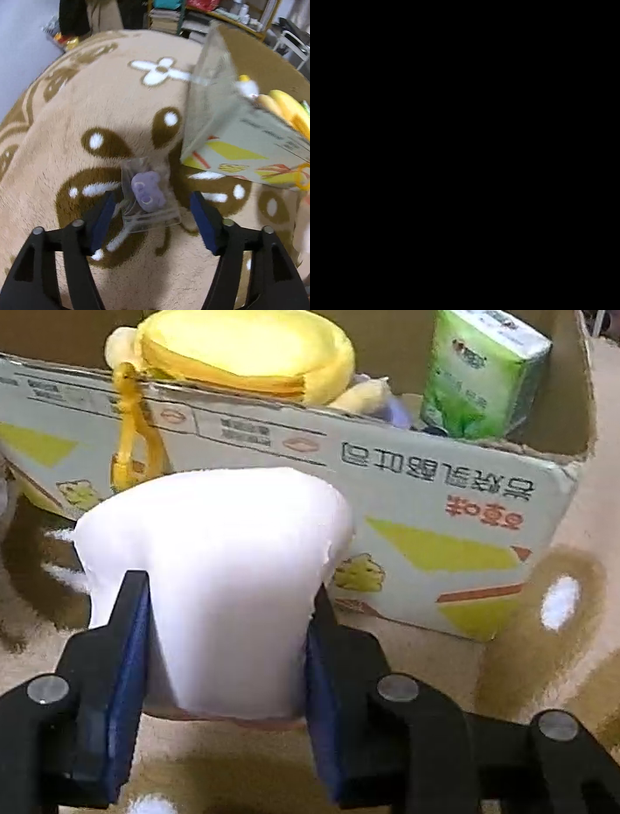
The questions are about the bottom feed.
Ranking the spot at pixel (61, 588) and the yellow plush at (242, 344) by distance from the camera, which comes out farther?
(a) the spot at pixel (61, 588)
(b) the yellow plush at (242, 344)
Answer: (a) the spot at pixel (61, 588)
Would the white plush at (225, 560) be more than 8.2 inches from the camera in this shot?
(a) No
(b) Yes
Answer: (a) No
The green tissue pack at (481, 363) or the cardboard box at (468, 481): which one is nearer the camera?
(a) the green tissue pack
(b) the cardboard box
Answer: (b) the cardboard box
